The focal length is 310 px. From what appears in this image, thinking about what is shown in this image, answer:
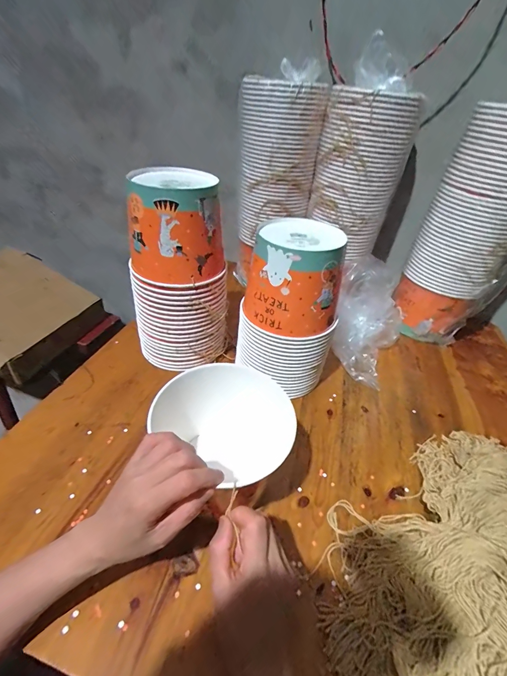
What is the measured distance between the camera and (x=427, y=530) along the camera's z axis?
37.2 centimetres

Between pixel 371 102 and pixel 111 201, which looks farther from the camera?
pixel 111 201

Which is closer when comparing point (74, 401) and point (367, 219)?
point (74, 401)

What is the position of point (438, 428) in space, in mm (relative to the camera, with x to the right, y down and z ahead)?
(318, 156, 530)

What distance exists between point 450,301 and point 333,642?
614 mm

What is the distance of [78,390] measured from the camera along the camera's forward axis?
52.9 cm

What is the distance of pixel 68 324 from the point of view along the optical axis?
87.7 centimetres

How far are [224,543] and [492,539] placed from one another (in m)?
0.295

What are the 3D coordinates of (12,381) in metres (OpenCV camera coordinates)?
(-0.616, 0.110, 0.790)

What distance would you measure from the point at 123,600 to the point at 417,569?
0.317 meters

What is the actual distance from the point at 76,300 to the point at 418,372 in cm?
92.3

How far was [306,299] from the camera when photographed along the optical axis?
0.434 meters

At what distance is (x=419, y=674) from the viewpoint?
287mm

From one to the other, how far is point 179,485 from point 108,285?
1667mm

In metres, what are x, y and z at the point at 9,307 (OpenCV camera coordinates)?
(-0.644, -0.080, 0.816)

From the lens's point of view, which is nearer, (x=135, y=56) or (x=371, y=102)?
(x=371, y=102)

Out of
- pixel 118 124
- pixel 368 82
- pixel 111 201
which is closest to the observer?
pixel 368 82

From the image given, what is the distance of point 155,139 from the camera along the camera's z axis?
991 millimetres

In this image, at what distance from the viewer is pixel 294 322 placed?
45.6 centimetres

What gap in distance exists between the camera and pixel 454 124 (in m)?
0.627

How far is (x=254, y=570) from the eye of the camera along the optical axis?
0.854 ft

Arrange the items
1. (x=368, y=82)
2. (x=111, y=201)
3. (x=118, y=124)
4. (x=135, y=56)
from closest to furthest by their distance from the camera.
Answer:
(x=368, y=82), (x=135, y=56), (x=118, y=124), (x=111, y=201)

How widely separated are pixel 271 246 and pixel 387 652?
453 millimetres
